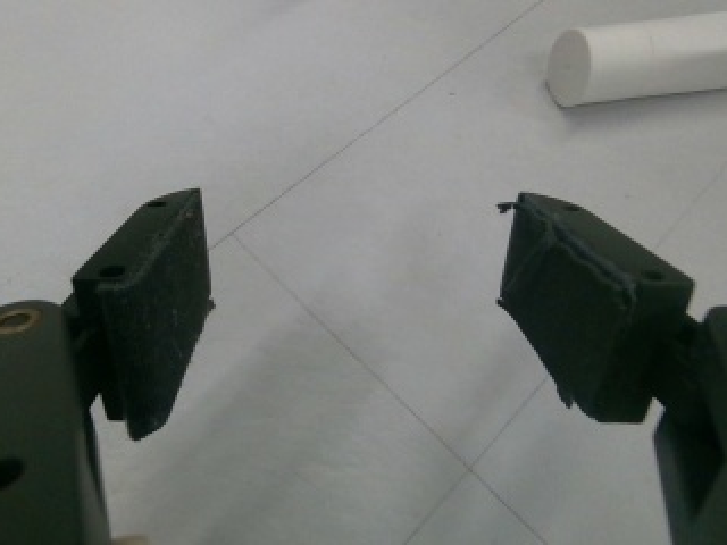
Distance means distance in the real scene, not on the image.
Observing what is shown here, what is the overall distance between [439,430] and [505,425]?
0.056ft

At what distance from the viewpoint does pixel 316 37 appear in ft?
0.633

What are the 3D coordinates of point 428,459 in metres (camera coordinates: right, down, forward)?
(0.016, 0.047, 0.124)

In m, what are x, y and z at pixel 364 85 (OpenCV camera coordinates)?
(0.000, -0.069, 0.182)

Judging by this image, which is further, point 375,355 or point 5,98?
point 5,98

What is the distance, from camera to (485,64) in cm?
19.0

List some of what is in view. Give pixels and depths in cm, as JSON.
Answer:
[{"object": "tube", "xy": [680, 55], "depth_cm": 17.4}]

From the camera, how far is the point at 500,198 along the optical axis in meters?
0.162

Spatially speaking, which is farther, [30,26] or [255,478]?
[30,26]

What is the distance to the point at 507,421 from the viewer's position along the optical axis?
0.130m

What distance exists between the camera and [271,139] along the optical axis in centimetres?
16.9

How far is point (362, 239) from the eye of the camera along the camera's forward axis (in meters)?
0.153

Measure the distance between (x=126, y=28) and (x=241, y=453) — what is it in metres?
0.173

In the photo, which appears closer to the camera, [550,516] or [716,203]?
[550,516]

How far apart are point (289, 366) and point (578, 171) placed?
0.372ft

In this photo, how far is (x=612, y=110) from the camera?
0.182 m

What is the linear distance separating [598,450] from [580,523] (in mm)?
18

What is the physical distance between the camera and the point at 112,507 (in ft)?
0.374
